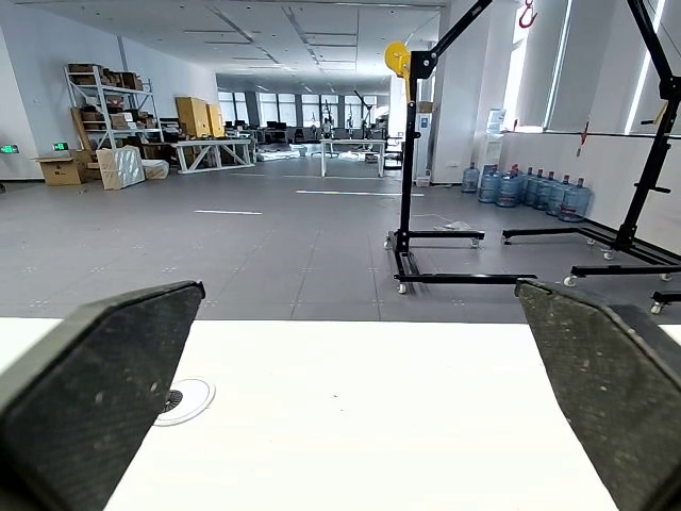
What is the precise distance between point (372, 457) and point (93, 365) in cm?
23.9

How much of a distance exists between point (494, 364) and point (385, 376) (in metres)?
0.12

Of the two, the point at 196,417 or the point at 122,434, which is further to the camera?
the point at 196,417

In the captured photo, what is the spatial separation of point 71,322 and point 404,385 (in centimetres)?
29.7

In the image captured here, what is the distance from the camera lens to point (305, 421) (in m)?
0.28

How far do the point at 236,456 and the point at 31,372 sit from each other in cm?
24.1

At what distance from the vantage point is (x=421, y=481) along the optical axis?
23.4cm

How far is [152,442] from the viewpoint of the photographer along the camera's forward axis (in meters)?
0.26

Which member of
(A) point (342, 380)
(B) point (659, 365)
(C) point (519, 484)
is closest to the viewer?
(B) point (659, 365)

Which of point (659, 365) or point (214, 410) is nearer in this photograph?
point (659, 365)

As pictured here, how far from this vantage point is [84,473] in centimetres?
5.7

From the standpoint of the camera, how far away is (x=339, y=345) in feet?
1.23

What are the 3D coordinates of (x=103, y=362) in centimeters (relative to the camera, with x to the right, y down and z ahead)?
(-4.7, 1.7, 6.1)

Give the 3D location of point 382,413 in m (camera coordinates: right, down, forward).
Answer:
(0.029, 0.126, 0.289)

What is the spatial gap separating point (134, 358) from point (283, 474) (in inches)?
8.39

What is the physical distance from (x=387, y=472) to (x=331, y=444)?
0.159 feet

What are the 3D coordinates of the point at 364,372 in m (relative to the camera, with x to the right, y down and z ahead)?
(0.015, 0.104, 0.335)

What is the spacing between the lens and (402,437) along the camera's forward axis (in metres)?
0.27

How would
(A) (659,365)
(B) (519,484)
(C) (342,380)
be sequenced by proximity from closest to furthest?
(A) (659,365) → (B) (519,484) → (C) (342,380)

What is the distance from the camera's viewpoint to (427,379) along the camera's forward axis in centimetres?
32.8

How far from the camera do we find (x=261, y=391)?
1.021 feet

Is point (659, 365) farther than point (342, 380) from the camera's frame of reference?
No

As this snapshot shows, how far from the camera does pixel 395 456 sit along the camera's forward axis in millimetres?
252
